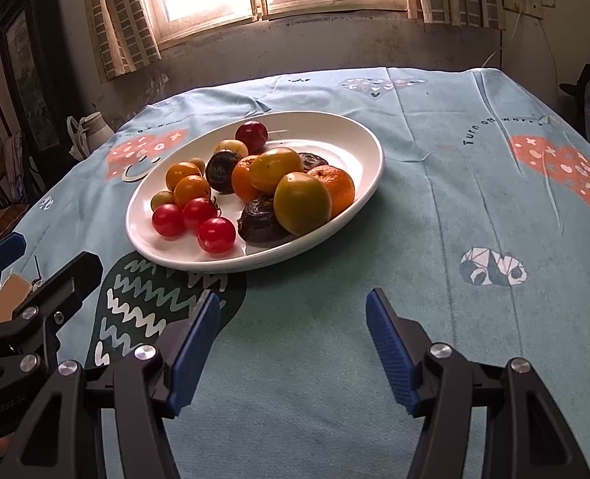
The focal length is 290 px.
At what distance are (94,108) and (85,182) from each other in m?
1.309

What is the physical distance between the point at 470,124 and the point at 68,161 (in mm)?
1730

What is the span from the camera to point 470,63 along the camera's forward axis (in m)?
0.784

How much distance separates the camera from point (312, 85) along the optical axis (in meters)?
0.497

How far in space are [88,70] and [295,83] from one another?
134.1cm

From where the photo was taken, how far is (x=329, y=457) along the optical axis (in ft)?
0.374

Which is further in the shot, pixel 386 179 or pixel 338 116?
pixel 338 116

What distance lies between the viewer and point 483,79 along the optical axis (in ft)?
1.346

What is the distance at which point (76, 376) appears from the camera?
0.060 m

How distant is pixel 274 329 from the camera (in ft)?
0.575

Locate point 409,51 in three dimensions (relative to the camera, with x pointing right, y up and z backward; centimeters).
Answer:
(42.2, 67.8, -83.6)

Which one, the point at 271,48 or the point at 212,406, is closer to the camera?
the point at 212,406

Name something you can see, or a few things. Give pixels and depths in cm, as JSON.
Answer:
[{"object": "round table", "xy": [488, 205], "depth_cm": 20.1}, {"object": "white plate", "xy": [346, 139], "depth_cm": 29.3}, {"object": "red plum", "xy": [252, 136], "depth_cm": 32.1}]

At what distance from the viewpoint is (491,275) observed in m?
0.160

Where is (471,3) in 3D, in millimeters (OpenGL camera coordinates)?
(548, 713, -537)

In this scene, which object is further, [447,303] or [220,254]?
[220,254]

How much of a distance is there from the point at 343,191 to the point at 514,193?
0.158m

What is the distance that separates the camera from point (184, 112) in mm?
532
